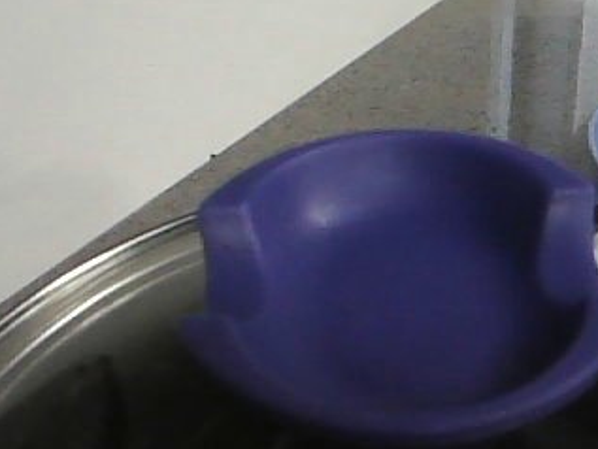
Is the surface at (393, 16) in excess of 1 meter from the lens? No.
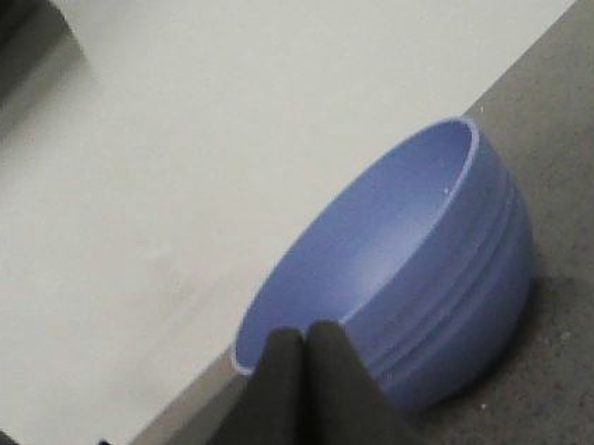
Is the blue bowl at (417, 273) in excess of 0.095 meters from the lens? Yes.
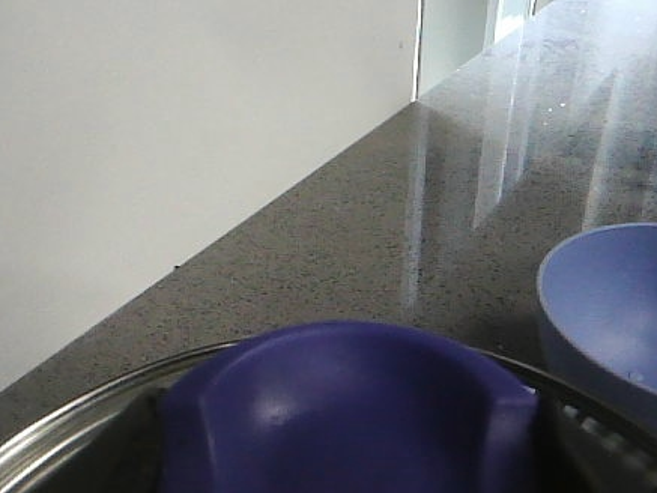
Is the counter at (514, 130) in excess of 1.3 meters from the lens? No.
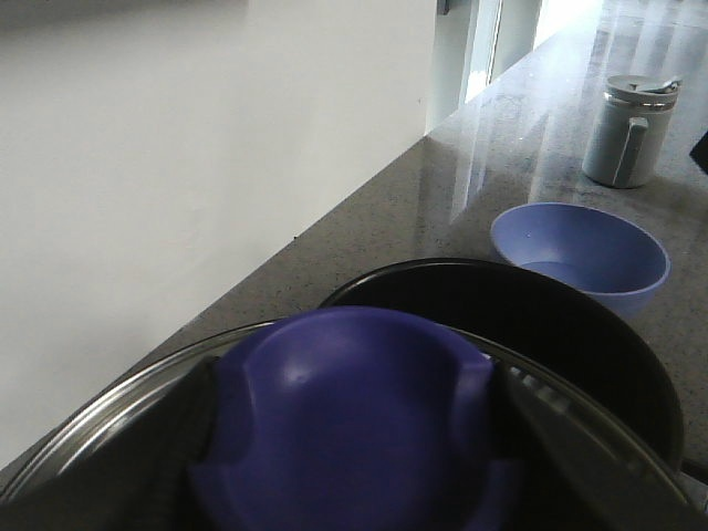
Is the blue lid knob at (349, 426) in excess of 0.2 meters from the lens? No.
